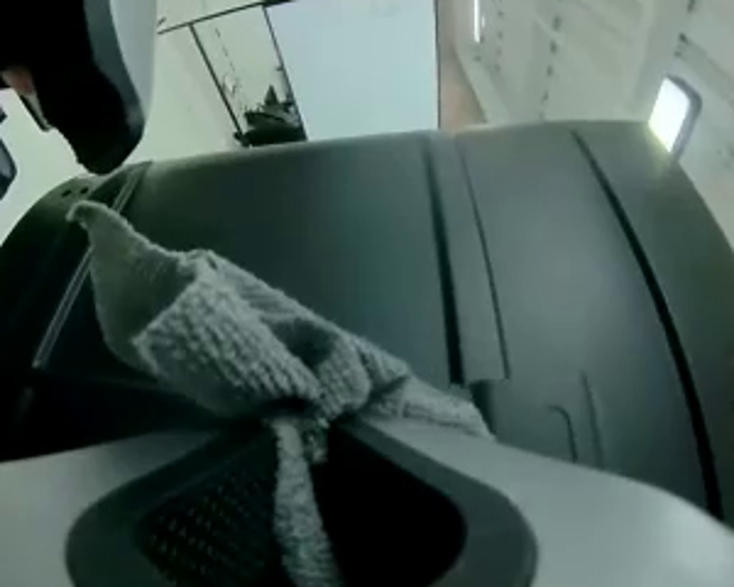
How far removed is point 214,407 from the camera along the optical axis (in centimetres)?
9.8

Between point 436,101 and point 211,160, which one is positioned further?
point 436,101

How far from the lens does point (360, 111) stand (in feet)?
6.903

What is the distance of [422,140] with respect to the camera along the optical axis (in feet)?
1.060

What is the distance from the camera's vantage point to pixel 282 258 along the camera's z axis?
269mm

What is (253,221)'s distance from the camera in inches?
11.54

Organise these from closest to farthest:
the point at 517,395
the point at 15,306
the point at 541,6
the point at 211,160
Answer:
the point at 517,395
the point at 15,306
the point at 211,160
the point at 541,6

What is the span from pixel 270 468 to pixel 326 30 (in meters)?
2.089

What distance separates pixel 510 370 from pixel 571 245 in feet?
0.353

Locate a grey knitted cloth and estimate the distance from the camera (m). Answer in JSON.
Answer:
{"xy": [228, 331], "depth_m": 0.096}

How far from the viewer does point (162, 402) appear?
8.74 inches

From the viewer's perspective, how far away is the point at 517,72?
317.7cm

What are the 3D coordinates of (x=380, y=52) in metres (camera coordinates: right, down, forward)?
(0.105, -1.296, 1.747)

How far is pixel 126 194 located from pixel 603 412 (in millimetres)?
443

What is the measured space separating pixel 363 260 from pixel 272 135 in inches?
136.85

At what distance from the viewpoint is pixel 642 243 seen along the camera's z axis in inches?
9.83

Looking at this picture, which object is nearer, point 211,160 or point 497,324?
point 497,324

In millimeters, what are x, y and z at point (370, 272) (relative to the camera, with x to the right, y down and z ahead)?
(3, -14, 254)
